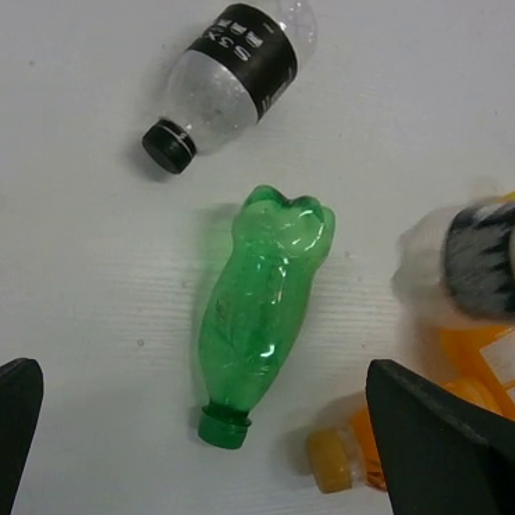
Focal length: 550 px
<question>If you scanned the image starting at its right edge, which would you reach last, the green bottle seen at (x=252, y=320) or the black cap seen at (x=169, y=144)?</question>
<answer>The black cap</answer>
<question>Would the black cap seen at (x=169, y=144) have a smaller row number than the green bottle seen at (x=252, y=320) in an image array where row 0 is the top?</question>
<answer>Yes</answer>
<question>If the camera were level and pointing due north, would the black cap seen at (x=169, y=144) be toward the east or west?</question>
<answer>West</answer>
